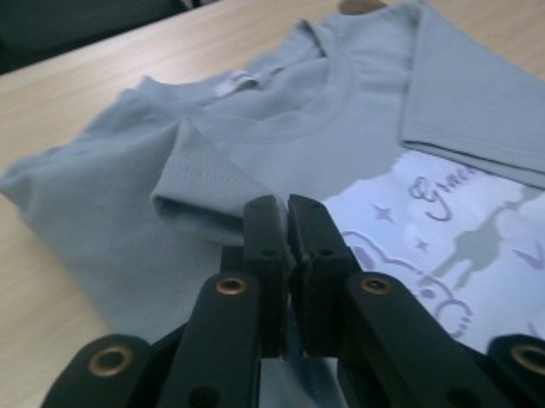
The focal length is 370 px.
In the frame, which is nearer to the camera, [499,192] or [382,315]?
[382,315]

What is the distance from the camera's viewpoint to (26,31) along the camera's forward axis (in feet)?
2.204

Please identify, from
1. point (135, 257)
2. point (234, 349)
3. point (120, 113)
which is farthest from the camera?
point (120, 113)

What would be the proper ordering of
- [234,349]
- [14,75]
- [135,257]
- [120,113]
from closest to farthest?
[234,349], [135,257], [120,113], [14,75]

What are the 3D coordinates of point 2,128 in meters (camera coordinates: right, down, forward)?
(-0.176, -0.049, 0.227)

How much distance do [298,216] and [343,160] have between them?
135 millimetres

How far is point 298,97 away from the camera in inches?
10.38

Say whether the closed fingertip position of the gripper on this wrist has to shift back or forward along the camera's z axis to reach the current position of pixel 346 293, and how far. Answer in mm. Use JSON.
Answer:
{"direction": "back", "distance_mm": 37}

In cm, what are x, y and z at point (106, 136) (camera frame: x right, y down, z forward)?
(-10.2, -4.1, 22.0)

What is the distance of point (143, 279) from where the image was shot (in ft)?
0.565

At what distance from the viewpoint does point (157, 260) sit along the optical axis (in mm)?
176

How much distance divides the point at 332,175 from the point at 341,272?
0.148m

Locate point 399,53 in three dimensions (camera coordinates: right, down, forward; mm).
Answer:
(102, -122, 307)

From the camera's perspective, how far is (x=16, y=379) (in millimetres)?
149

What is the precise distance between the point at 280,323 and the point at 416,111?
0.224 meters

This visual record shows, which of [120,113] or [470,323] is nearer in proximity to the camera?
[470,323]

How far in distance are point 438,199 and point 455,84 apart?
0.113 m

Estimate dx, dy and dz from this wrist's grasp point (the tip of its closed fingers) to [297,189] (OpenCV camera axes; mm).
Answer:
(13, -16, 105)

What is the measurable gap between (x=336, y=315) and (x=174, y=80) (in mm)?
232

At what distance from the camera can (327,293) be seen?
0.273ft

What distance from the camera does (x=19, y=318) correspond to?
16.3 cm

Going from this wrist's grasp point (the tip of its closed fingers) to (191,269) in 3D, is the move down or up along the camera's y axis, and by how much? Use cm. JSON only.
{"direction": "down", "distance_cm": 2.4}

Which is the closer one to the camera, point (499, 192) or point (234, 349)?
point (234, 349)

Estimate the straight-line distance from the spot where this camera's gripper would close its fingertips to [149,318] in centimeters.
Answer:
9.0

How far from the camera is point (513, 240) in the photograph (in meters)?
0.208

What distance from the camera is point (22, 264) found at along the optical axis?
178mm

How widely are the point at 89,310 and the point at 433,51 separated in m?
0.305
